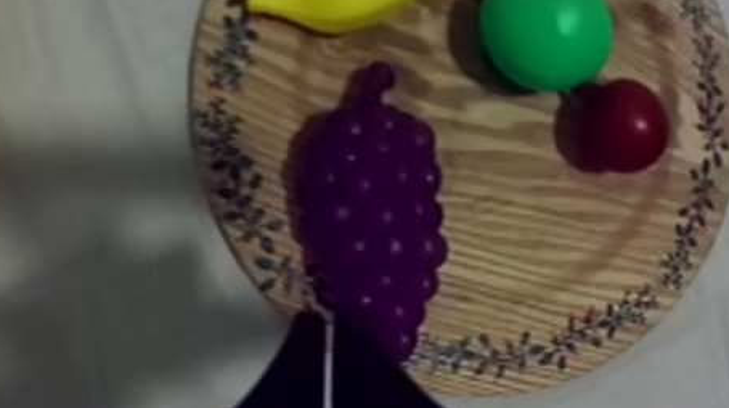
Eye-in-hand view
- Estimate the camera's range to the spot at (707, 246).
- approximately 343 mm
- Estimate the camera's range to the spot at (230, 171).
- approximately 302 mm
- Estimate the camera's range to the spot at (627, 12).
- approximately 338 mm
